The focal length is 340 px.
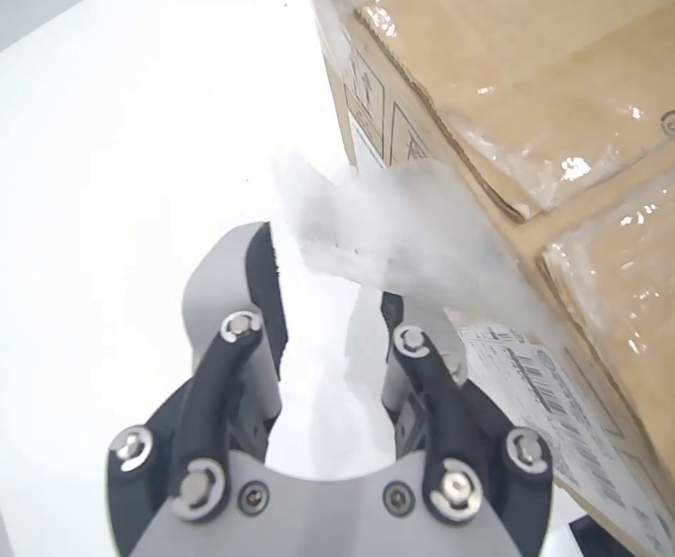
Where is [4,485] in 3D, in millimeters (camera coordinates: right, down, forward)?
(-279, 175, 266)

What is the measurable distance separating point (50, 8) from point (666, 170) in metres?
0.539

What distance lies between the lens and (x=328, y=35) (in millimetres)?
121

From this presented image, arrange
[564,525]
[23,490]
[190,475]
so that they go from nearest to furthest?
[190,475]
[564,525]
[23,490]

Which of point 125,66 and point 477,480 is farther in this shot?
point 125,66

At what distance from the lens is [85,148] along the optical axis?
29.7 cm

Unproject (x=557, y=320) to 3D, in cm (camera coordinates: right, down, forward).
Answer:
(5.4, 1.0, 8.4)

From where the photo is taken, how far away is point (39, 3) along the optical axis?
32.8 cm

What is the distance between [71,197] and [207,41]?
7.46 inches

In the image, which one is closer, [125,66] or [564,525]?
[564,525]

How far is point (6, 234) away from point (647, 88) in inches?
17.56

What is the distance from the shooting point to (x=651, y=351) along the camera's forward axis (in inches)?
3.02

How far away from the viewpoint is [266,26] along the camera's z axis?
11.43 inches

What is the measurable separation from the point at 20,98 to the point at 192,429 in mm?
442

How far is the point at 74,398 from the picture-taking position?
268mm

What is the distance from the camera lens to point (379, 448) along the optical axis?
23.5cm

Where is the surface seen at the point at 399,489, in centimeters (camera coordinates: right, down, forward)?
(1.1, 3.9, 6.5)

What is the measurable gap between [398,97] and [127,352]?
27.5 centimetres

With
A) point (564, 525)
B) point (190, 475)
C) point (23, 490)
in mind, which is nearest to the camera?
point (190, 475)

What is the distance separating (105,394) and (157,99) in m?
0.258

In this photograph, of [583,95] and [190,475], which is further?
[583,95]

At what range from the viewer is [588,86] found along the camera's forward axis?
0.287 feet

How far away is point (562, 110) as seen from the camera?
87 mm
